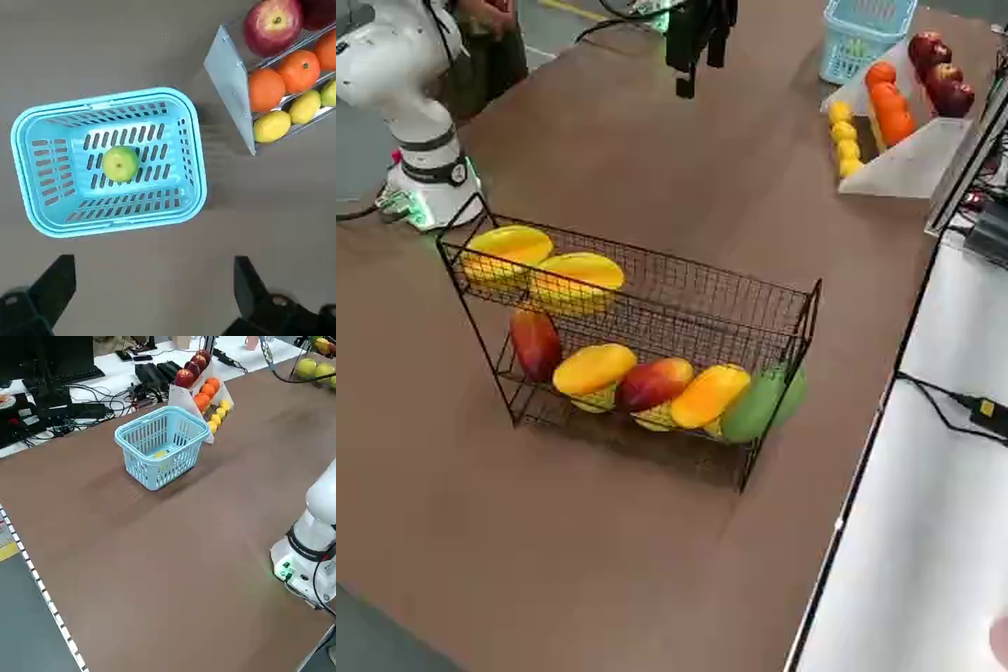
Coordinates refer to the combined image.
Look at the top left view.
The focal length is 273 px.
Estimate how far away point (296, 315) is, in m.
0.090
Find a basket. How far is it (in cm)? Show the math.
Pixel: (36, 187)
Edges: (18, 177), (202, 150)
Apparent size = sqrt((202 - 18)**2 + (177 - 150)**2) = 186 px
Physical size ~ 32.1 cm
Depth = focal length * physical size / apparent size = 273 * 32.1 / 186 = 47.1 cm
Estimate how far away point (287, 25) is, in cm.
35.1
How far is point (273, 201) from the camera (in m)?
0.645
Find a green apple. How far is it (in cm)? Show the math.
Pixel: (120, 165)
Edges: (120, 146), (120, 183)
Apparent size = 183 - 146 = 37 px
Physical size ~ 8.0 cm
Depth = focal length * physical size / apparent size = 273 * 8.0 / 37 = 59.0 cm
